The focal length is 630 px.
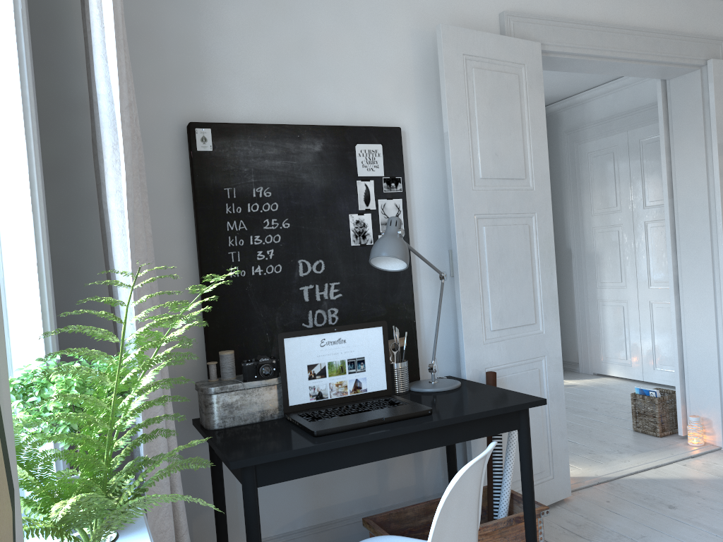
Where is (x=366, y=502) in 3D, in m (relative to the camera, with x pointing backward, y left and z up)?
(-2.83, -0.02, -0.99)

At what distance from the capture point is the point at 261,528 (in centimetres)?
263

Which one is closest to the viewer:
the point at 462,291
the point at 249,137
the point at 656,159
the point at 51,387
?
the point at 51,387

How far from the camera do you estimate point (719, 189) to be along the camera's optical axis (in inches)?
146

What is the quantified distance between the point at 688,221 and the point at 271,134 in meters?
2.77

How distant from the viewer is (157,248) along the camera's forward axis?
2465 mm

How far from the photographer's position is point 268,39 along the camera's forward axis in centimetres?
266

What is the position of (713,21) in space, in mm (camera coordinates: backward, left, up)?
(-3818, -2146, 1592)

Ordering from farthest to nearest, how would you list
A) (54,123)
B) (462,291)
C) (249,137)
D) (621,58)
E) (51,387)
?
(621,58) > (462,291) > (249,137) > (54,123) > (51,387)

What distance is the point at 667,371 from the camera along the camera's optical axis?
18.2 ft

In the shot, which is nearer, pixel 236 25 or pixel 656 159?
pixel 236 25

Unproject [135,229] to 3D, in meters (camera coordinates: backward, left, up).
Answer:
(-1.67, 0.60, 0.14)

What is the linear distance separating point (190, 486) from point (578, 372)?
4966 mm

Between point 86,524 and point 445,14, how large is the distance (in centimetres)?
289

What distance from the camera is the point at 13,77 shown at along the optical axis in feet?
4.83

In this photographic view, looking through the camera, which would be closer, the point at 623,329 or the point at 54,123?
the point at 54,123

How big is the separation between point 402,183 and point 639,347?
155 inches

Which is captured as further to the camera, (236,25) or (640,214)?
(640,214)

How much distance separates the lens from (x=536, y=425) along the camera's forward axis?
3100mm

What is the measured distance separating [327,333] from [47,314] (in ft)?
3.43

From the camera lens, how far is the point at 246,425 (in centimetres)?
222

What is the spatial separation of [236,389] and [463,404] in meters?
0.82

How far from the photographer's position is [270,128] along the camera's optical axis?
260cm
